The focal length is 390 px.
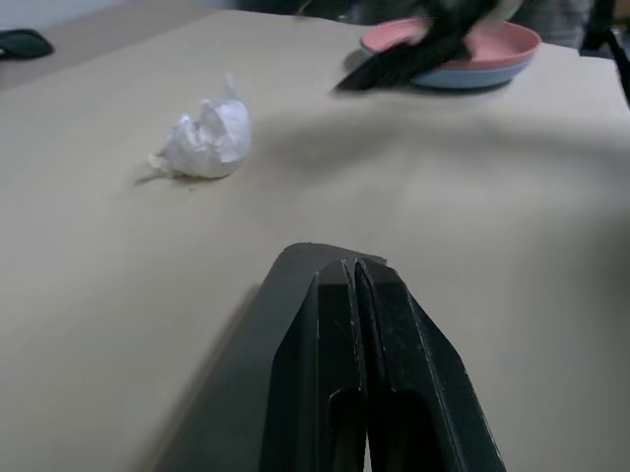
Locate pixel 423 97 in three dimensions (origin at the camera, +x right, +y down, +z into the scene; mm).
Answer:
(105, -137, 375)

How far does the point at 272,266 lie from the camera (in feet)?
0.670

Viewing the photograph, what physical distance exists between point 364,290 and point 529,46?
44.7 cm

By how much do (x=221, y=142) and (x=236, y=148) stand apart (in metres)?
0.012

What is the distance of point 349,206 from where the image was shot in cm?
24.9

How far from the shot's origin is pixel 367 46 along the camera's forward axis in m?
0.427

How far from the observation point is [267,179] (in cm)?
27.2

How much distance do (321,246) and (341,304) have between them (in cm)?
14.3

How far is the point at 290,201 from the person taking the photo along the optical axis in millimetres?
253

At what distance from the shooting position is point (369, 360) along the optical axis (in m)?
0.065

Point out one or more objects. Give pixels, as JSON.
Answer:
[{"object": "grey case", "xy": [246, 374]}]

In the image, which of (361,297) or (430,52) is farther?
(430,52)

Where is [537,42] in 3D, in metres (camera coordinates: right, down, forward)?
(0.225, -0.198, 0.387)

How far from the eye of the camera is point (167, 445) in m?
0.139

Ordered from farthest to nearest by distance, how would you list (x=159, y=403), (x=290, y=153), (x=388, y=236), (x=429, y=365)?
(x=290, y=153)
(x=388, y=236)
(x=159, y=403)
(x=429, y=365)

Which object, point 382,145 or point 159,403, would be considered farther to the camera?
point 382,145

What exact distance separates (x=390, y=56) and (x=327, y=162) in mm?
84

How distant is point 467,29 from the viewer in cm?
23.9
